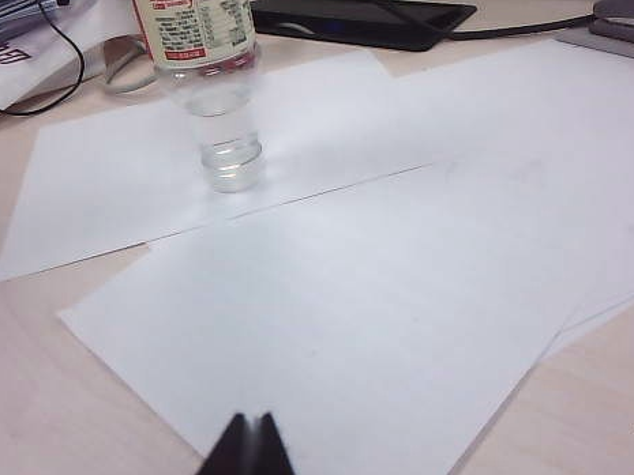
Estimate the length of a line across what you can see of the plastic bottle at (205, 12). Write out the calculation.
True size ≈ 5.9 cm
Endpoints: (143, 30), (245, 1)
Size in the image = √((245 − 143)² + (30 − 1)²) = 106 px
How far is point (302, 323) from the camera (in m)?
0.301
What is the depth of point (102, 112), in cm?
54.8
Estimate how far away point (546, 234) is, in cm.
32.5
